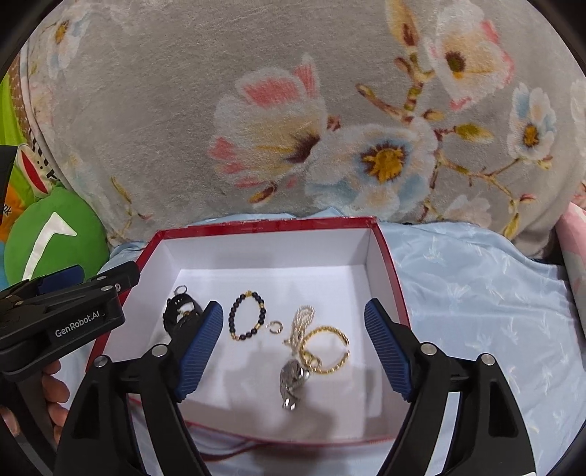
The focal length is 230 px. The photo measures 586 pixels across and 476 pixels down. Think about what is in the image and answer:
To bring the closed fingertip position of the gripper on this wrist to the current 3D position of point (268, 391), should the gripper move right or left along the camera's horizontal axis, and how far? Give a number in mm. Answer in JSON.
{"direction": "left", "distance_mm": 30}

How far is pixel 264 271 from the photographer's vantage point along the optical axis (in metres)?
0.345

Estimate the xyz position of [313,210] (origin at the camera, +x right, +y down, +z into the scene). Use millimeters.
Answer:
(33, -61, 386)

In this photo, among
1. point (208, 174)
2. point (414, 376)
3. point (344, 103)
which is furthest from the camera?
point (208, 174)

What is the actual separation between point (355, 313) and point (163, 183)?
371mm

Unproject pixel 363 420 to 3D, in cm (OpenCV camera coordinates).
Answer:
(7.3, 18.2, 17.8)

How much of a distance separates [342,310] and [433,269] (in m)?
0.160

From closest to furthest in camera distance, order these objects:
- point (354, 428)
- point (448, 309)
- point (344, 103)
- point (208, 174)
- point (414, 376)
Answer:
1. point (414, 376)
2. point (354, 428)
3. point (344, 103)
4. point (448, 309)
5. point (208, 174)

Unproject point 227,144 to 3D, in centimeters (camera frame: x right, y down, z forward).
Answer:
(-9.5, -14.6, 29.1)

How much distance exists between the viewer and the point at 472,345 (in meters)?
0.221

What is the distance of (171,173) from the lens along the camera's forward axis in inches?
12.88

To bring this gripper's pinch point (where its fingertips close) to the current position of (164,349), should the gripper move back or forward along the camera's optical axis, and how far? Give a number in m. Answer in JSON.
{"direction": "back", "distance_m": 0.060}

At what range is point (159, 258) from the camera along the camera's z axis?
0.313m

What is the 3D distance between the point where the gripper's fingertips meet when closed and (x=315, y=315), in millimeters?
163

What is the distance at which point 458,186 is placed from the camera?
1.024ft

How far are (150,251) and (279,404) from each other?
0.901 feet

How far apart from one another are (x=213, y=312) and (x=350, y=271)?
256mm

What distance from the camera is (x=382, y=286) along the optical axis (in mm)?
246

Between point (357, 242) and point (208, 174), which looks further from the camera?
point (208, 174)

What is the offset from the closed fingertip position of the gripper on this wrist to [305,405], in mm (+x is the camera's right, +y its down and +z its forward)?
(10, 134, 70)

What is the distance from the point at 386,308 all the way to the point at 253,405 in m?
0.181

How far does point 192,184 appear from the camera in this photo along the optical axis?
348 millimetres

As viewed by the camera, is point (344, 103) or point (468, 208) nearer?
point (344, 103)

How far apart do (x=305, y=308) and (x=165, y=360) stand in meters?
0.234

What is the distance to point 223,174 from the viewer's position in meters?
0.333

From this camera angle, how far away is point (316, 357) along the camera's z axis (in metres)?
0.236

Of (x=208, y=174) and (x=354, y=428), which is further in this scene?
(x=208, y=174)
